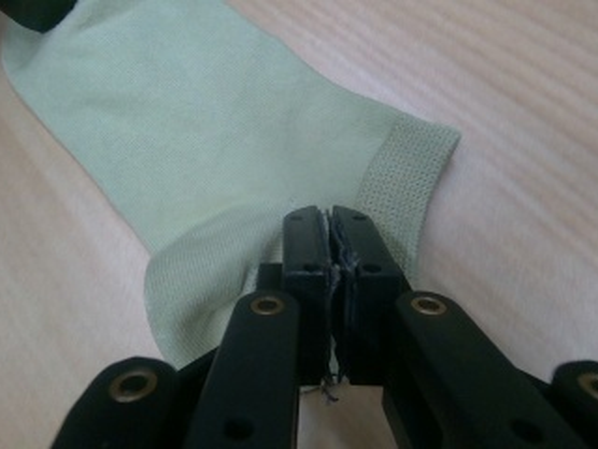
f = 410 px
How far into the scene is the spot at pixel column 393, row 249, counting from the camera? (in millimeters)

Around 101 millimeters.

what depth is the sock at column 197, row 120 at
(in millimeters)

Around 120 millimeters.

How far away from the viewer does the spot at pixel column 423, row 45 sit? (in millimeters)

Around 132 millimeters.

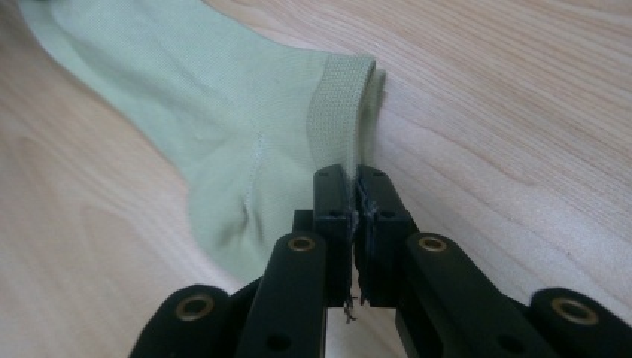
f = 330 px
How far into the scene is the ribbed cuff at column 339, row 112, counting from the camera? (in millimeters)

Around 103 millimeters.

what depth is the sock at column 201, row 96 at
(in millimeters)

Around 134 millimeters.

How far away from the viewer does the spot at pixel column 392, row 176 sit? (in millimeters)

Around 135 millimeters.

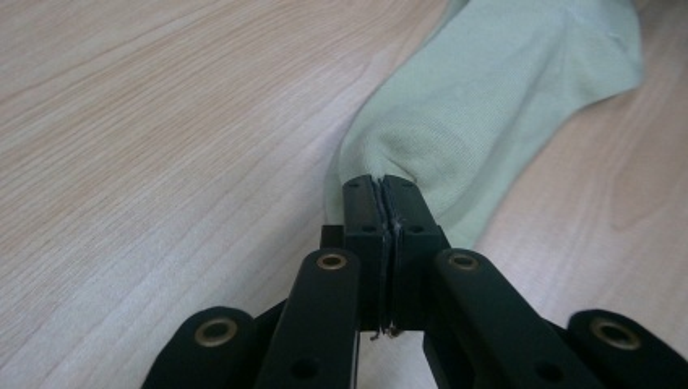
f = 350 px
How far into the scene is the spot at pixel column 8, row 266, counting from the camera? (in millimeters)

Around 120 millimeters.

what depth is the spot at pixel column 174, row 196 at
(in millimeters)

Around 135 millimeters.

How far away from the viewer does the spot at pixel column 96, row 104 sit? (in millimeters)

Around 148 millimeters.

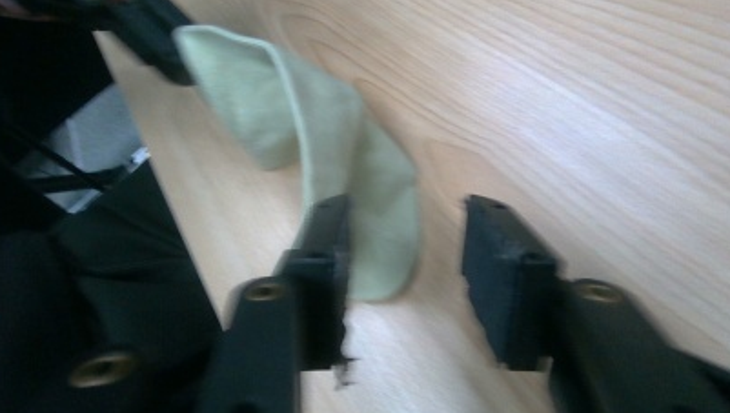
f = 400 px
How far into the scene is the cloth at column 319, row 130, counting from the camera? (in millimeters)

Around 154 millimeters.

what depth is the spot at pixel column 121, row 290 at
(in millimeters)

Around 239 millimeters.

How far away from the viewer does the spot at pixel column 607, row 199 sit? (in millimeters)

Around 140 millimeters.

